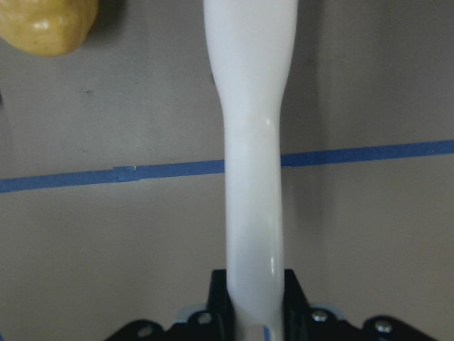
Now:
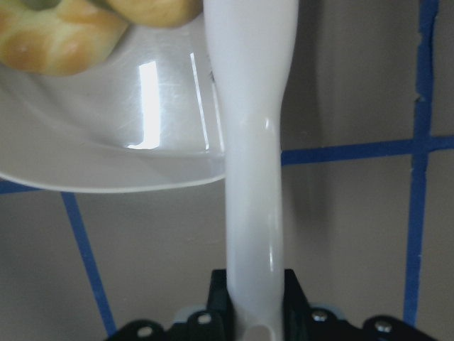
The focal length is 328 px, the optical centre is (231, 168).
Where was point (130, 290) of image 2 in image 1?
[9, 295]
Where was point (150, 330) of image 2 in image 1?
on the gripper
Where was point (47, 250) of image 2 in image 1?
out of view
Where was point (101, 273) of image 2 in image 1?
out of view
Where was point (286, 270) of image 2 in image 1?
on the gripper
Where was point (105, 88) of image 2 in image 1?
out of view
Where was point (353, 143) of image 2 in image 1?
[199, 160]
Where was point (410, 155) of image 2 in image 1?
hidden
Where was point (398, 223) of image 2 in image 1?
hidden
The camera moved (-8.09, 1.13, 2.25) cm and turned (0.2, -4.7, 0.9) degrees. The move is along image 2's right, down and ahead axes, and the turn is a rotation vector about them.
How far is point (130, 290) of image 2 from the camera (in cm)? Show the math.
Same point in image 1: (9, 295)
Lens distortion: small
Without the rotation = (9, 295) rotated by (-0.2, 4.7, -0.9) degrees = (48, 293)
Disparity in x = 48 - 130 = -82 px
Pixels from centre = 48 - 231 = -183 px
Depth = (focal length * move right - pixels from centre * move ahead) / disparity = (328 * (-8.09) - (-183) * 2.25) / (-82) = (-2653.52 - (-411.75)) / (-82) = -2241.77 / (-82) = 27.3 cm
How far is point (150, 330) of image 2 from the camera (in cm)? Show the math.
Same point in image 1: it moves with the camera, so can't triangulate
Depth by eye: about 10.4 cm
